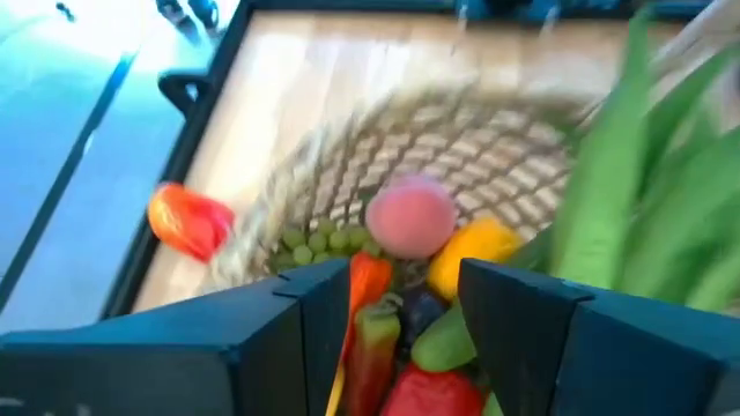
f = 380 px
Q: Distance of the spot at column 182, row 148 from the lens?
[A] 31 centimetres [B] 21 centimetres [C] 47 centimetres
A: [C] 47 centimetres
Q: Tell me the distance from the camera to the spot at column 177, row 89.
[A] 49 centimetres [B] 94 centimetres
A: [A] 49 centimetres
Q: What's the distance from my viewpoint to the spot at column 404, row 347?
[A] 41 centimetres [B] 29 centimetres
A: [B] 29 centimetres
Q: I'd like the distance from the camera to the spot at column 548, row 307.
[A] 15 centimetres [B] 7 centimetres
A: [B] 7 centimetres
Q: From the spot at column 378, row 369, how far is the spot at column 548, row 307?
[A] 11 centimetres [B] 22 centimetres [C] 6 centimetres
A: [B] 22 centimetres
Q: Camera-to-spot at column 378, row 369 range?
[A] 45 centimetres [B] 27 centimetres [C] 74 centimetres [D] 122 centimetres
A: [B] 27 centimetres
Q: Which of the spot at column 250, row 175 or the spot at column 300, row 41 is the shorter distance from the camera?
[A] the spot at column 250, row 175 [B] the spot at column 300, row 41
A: [A] the spot at column 250, row 175
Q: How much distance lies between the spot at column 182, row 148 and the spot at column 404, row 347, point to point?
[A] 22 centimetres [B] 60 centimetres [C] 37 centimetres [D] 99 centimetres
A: [C] 37 centimetres
